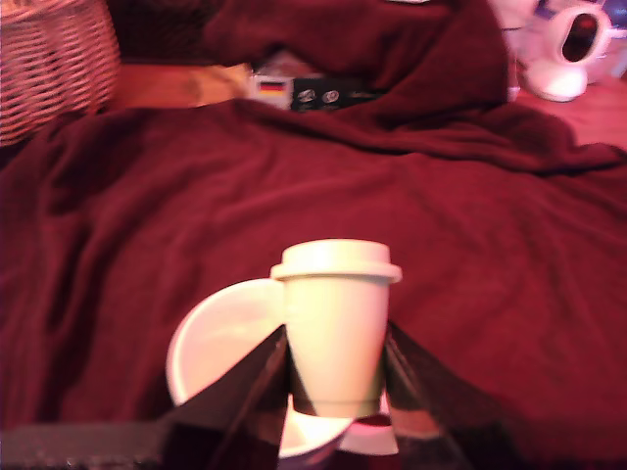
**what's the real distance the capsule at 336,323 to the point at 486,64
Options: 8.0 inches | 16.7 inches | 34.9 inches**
16.7 inches

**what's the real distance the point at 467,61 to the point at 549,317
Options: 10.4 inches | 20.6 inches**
10.4 inches

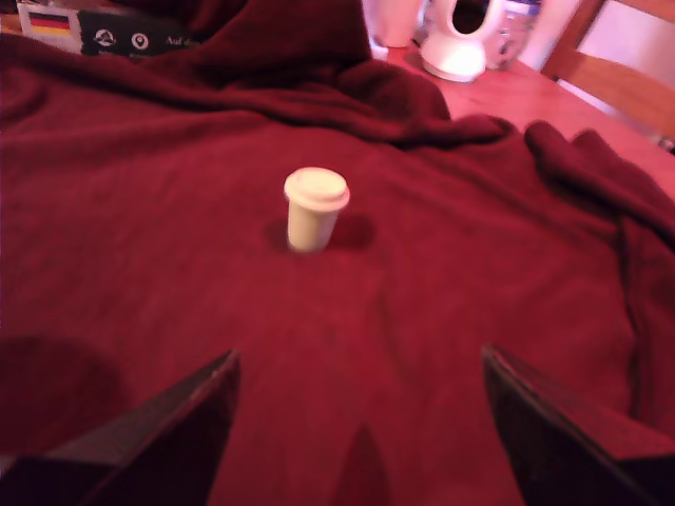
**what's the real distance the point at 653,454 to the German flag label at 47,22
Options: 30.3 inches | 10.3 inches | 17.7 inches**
17.7 inches

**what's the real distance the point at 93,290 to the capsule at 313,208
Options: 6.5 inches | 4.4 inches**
4.4 inches

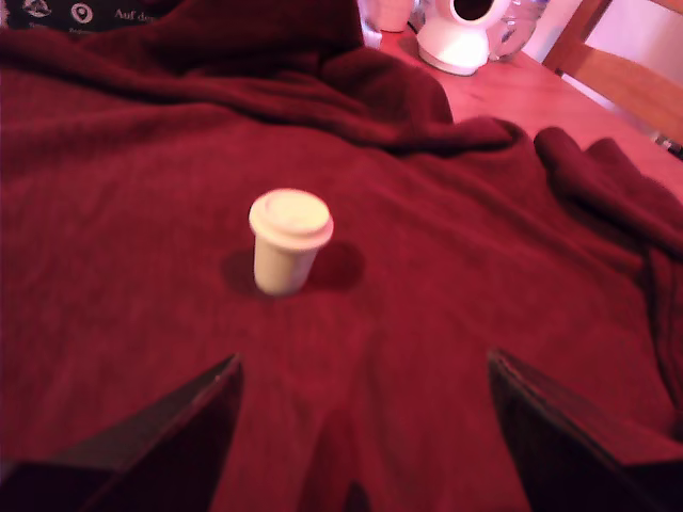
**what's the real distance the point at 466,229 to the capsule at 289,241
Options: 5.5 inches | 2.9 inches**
5.5 inches

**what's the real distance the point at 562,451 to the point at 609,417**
0.4 inches

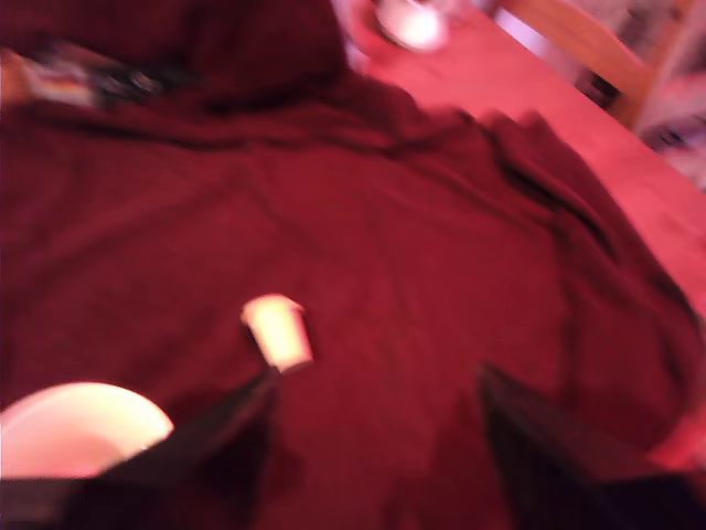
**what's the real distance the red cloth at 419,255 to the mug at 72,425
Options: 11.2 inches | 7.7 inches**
11.2 inches

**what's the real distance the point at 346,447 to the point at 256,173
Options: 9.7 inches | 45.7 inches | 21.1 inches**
9.7 inches

